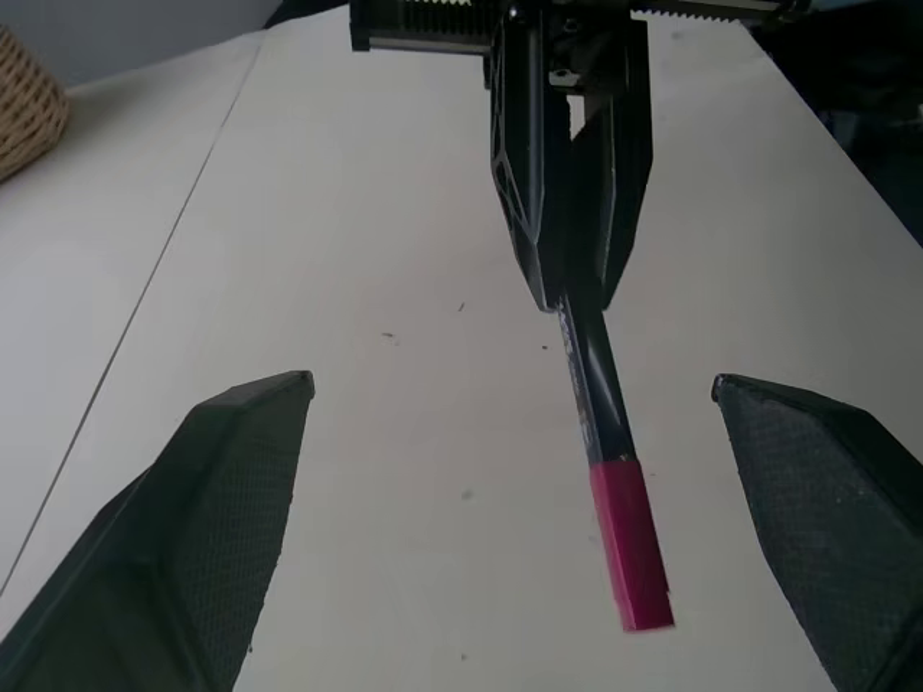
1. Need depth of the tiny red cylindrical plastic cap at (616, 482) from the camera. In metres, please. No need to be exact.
~0.11 metres
